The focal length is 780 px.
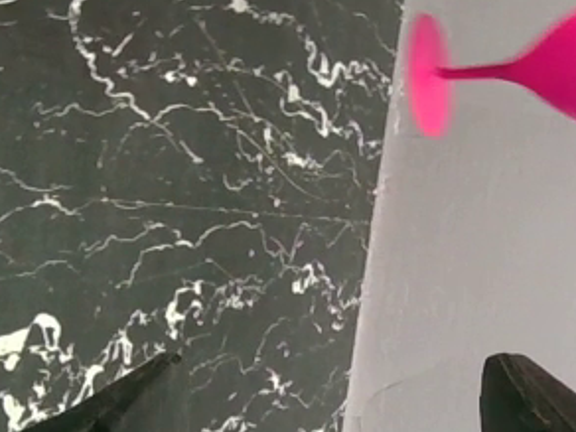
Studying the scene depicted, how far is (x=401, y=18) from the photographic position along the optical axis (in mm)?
806

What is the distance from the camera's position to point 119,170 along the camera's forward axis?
1.297 feet

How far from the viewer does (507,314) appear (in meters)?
0.79

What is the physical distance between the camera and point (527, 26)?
0.79 m

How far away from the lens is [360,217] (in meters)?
0.77

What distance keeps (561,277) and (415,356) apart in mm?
175

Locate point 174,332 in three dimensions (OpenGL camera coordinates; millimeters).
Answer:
(-66, -69, -463)

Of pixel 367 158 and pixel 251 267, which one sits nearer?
pixel 251 267

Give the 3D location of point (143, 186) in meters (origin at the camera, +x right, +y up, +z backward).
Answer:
(-0.074, 0.014, -0.415)

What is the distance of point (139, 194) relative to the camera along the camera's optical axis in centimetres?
41.4

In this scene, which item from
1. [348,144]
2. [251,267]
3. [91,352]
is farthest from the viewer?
[348,144]

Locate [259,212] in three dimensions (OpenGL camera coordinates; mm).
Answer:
(-19, 2, -549)

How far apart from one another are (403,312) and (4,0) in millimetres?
587

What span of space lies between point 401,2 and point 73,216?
527mm

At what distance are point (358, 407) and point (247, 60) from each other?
46.4 cm

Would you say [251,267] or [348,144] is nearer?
[251,267]

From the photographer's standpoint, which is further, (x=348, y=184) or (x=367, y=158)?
(x=367, y=158)

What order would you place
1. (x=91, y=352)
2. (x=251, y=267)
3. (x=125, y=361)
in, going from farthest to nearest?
1. (x=251, y=267)
2. (x=125, y=361)
3. (x=91, y=352)

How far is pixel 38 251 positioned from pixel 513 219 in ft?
1.82

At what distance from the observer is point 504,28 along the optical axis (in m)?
0.79

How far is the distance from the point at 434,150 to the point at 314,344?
25.3 cm

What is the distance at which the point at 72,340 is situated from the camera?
0.38 metres

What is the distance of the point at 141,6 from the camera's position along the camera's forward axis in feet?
1.29
